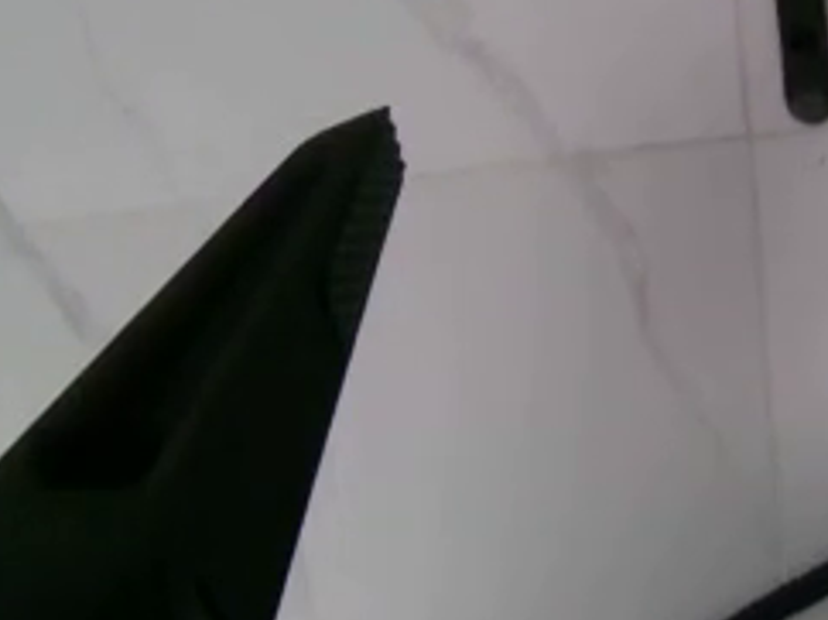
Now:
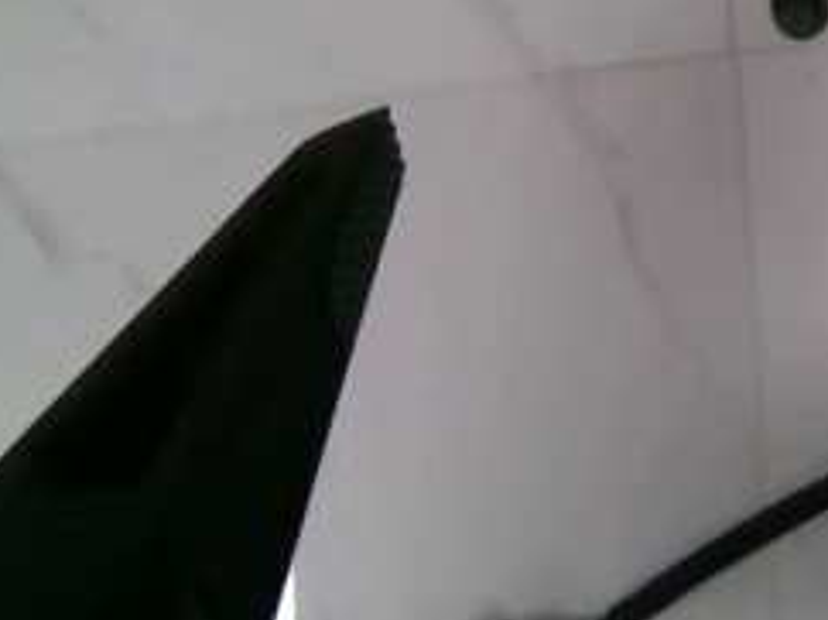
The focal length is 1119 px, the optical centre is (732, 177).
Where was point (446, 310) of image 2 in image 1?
[464, 387]
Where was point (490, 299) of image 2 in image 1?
[508, 377]
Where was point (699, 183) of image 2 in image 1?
[714, 263]
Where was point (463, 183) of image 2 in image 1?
[483, 262]
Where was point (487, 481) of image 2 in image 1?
[501, 559]
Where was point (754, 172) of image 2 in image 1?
[767, 253]
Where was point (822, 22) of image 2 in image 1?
out of view
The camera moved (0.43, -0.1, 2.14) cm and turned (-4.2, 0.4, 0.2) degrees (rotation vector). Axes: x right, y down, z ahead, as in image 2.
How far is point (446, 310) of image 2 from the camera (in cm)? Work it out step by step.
Match in image 1: (464, 387)
Lens distortion: small
Without the rotation = (464, 387) rotated by (4.2, -0.4, -0.2) degrees = (459, 304)
Parallax in x = 459 - 446 = 13 px
Pixels from centre = 459 - 732 = -273 px
Depth = (focal length · move right - pixels from centre · move ahead) / parallax = (1119 · 0.43 - (-273) · 2.14) / 13 = (481.17 - (-584.22)) / 13 = 1065.39 / 13 = 82.0 cm
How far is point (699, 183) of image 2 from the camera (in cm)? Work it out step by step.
Match in image 1: (714, 263)
Lens distortion: small
Without the rotation = (714, 263) rotated by (4.2, -0.4, -0.2) degrees = (706, 181)
Parallax in x = 706 - 699 = 7 px, too small to triangulate
Estimated depth ≈ 79.6 cm
